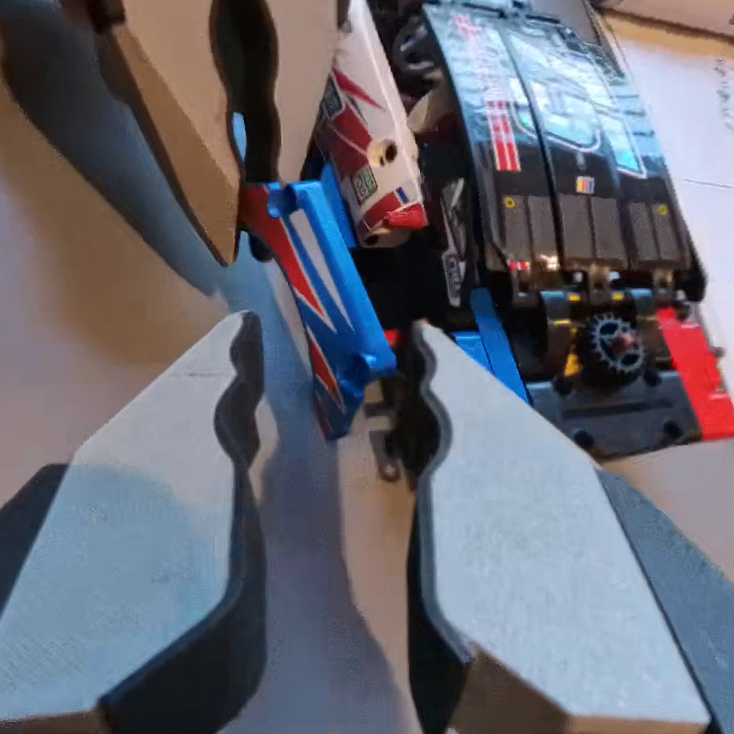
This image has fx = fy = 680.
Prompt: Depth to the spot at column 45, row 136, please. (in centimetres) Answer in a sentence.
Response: The distance between the lens and the spot at column 45, row 136 is 21.6cm.

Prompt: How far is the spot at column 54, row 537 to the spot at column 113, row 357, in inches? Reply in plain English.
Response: Straight-line distance, the spot at column 54, row 537 to the spot at column 113, row 357: 4.7in.

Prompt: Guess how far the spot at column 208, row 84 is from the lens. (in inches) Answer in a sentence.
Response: The spot at column 208, row 84 appears at a camera distance of 6.5in.

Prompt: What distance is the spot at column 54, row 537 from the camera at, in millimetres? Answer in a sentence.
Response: The spot at column 54, row 537 appears at a camera distance of 80mm.

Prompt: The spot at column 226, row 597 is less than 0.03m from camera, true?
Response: No.

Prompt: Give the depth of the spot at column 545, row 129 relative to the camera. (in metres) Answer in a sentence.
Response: The spot at column 545, row 129 is at a depth of 0.197m.

